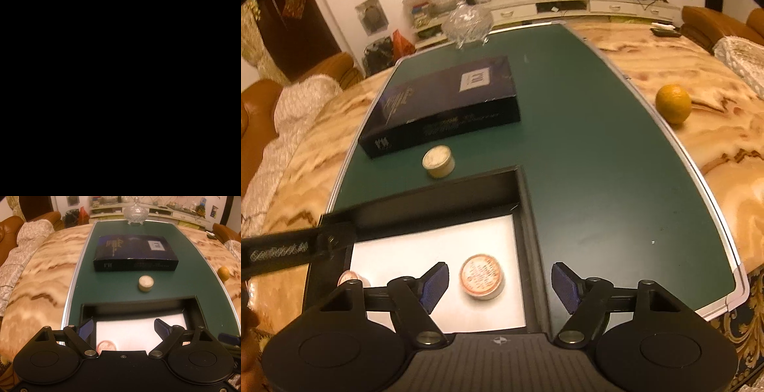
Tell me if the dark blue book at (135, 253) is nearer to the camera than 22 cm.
no
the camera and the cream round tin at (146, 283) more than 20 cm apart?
yes
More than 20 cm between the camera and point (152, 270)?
yes
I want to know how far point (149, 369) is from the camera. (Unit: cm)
4.7
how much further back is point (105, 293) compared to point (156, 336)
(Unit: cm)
7.3
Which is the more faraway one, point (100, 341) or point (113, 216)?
point (113, 216)
